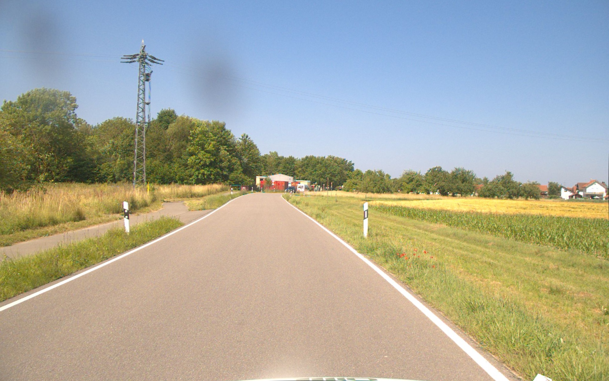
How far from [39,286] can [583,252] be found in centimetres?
2023

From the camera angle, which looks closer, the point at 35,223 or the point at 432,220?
the point at 35,223

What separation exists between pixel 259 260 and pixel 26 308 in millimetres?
5085

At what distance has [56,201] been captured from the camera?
70.9 feet

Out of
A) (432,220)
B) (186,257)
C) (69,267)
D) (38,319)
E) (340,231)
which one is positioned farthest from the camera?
(432,220)

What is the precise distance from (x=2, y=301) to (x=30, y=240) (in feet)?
32.5

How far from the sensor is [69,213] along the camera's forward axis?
865 inches

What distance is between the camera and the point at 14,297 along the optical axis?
7277 millimetres

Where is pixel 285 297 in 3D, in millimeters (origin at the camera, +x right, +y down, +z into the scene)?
(-342, 1486, 7300)

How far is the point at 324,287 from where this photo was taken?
314 inches

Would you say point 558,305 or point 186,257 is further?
point 186,257

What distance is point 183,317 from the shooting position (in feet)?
20.5

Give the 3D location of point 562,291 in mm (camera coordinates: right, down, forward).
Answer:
(5651, 2214, 11431)

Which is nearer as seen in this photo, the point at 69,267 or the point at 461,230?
the point at 69,267

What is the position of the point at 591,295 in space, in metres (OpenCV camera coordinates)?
(6.26, 2.28, 11.35)

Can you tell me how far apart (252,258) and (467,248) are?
1209cm

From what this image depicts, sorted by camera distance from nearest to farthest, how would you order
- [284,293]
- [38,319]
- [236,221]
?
[38,319] < [284,293] < [236,221]

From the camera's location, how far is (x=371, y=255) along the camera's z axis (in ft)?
38.8

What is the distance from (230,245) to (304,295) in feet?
21.8

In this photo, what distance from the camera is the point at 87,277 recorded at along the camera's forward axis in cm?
874

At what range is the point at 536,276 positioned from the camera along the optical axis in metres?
13.7

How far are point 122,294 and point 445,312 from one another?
4.51 meters

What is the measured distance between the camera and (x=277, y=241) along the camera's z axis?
14.9 metres
